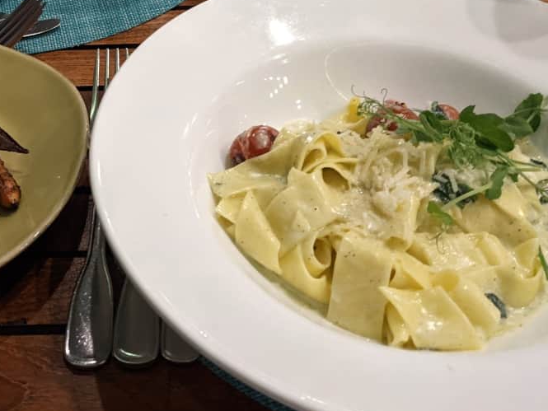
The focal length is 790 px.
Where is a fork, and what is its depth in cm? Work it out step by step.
Location: (96, 271)
Opposite edges: (86, 366), (108, 49)
Apparent size = √((108 − 86)² + (366 − 49)²) = 318 px
Actual size ≈ 15.0 cm
Distance from the camera = focal length × actual size ÷ apparent size = 790 × 15.0 ÷ 318 = 37.3 cm
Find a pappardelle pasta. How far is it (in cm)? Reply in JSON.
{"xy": [405, 218], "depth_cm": 38.3}
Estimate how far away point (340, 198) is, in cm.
40.8
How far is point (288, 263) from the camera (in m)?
0.37
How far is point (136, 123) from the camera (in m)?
0.39
